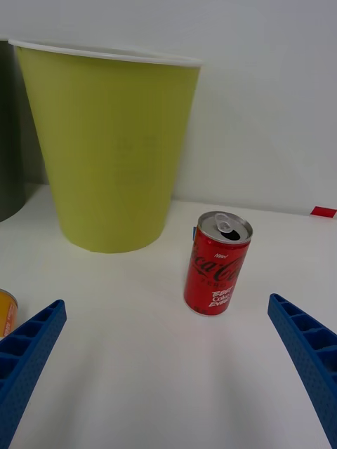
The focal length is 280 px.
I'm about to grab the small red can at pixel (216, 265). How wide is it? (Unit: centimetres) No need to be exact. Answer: 5
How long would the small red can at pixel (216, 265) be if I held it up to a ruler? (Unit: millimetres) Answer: 112
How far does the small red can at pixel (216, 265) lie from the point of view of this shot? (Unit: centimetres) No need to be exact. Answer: 25
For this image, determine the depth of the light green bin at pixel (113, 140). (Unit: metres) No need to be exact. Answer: 0.27
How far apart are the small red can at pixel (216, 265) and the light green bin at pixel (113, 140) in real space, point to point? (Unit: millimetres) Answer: 158
